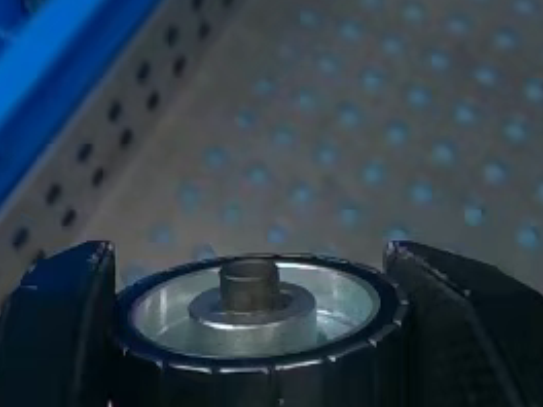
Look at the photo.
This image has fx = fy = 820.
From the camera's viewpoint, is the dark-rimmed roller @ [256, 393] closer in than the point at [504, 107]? Yep
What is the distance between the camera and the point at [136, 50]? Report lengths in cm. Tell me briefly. The camera sees the point at [136, 50] at a depth of 25.4 cm.
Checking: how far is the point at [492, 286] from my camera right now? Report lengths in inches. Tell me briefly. In this image, the depth of the point at [492, 286] is roughly 3.2 in.
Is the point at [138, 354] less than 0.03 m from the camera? Nope
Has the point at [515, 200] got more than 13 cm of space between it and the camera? Yep
